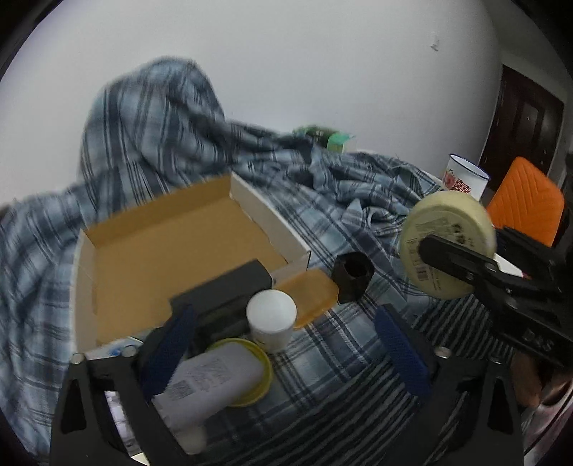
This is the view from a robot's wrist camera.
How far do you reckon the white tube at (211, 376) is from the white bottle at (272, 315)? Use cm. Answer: I get 5.7cm.
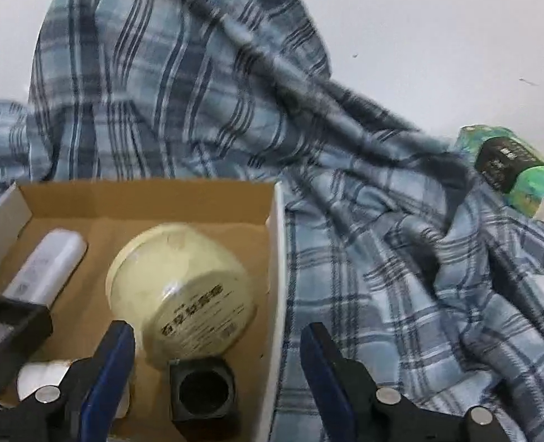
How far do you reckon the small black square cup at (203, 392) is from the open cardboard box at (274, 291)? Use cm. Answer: I get 6.9cm.
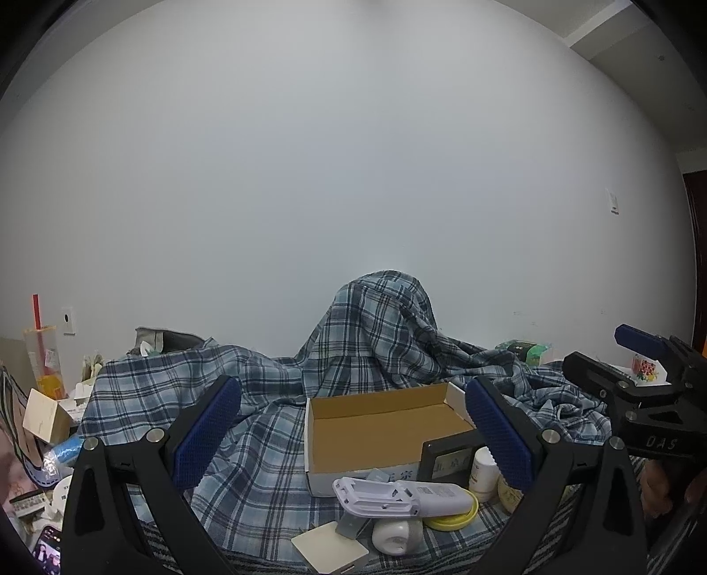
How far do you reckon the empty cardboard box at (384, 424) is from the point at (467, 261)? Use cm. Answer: I get 45.3cm.
